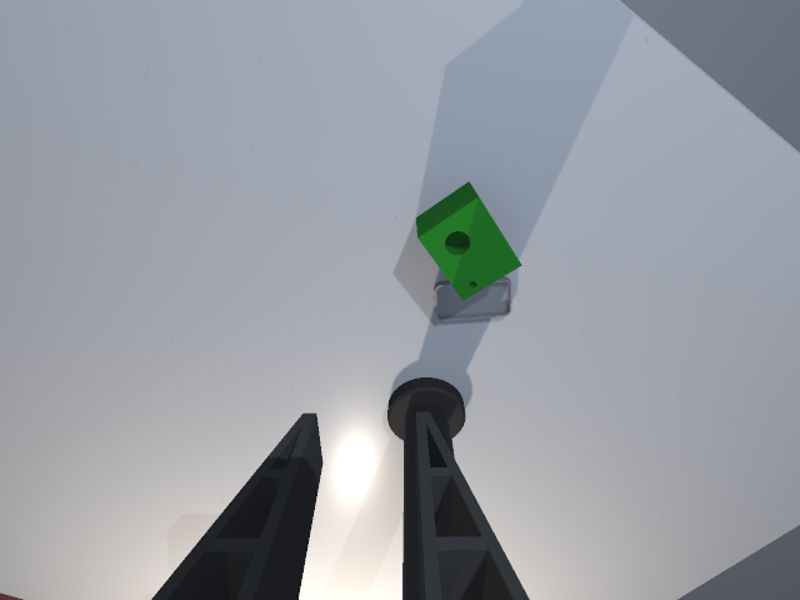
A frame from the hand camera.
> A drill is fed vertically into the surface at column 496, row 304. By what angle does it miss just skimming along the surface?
About 90°.
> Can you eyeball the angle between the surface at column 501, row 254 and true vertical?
About 90°.
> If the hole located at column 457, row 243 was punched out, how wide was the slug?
About 2 cm.
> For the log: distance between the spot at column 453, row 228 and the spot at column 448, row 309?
About 12 cm.
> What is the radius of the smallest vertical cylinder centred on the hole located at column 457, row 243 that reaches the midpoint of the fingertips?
About 6 cm.
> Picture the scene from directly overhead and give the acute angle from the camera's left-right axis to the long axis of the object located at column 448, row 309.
About 5°.
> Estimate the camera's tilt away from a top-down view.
About 28°.
